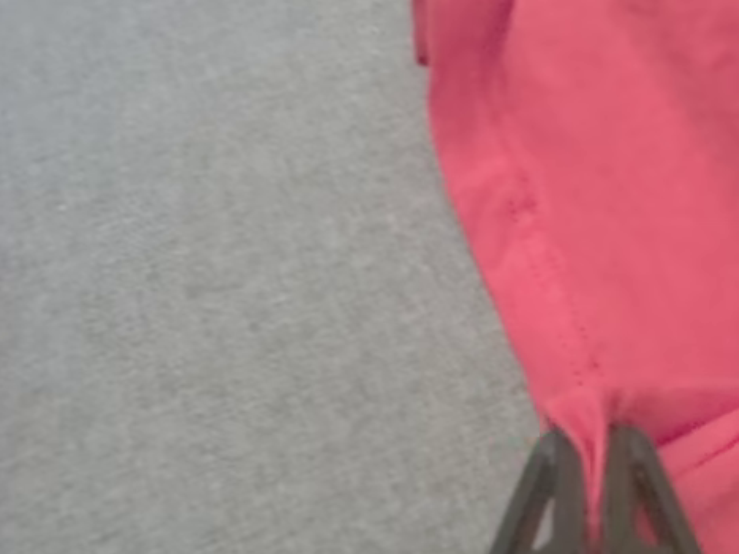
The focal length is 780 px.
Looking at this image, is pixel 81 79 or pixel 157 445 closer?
pixel 157 445

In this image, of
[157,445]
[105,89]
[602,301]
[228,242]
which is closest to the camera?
[602,301]

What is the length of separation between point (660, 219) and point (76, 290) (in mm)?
136

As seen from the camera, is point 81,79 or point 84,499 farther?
point 81,79

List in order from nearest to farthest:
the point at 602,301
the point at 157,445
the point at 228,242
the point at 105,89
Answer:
1. the point at 602,301
2. the point at 157,445
3. the point at 228,242
4. the point at 105,89

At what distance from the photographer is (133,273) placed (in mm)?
204

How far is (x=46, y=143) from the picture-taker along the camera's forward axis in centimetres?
23.9

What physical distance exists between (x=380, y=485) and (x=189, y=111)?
0.122 meters

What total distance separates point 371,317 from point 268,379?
0.025 meters

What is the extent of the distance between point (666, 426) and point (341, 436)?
7.3 centimetres

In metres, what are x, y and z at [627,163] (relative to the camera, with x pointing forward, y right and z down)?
(0.161, 0.054, -0.025)

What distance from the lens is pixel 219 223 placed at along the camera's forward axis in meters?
0.206

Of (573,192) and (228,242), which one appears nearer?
(573,192)

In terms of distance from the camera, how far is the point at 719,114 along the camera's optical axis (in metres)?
0.164

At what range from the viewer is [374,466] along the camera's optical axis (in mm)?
160

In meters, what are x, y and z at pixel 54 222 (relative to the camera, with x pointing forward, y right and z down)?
(0.221, -0.075, -0.012)

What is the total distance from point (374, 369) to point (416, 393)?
11mm

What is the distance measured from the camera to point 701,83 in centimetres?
16.7

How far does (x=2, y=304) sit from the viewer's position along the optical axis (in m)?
0.209

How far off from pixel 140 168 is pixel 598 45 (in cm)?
12.1

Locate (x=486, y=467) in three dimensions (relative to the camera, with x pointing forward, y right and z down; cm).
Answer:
(15.3, 2.3, 3.8)

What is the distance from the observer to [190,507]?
0.166 metres

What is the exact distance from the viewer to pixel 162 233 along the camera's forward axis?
0.209m
